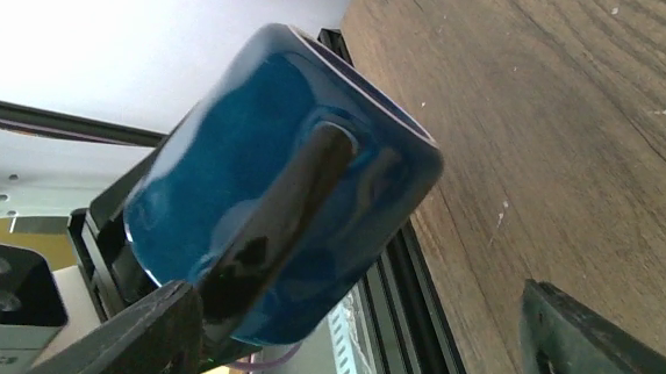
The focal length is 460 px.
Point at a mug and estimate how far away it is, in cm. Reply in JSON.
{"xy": [284, 88], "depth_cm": 13.1}
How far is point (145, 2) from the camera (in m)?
0.629
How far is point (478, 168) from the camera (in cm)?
32.3
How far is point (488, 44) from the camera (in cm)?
34.0
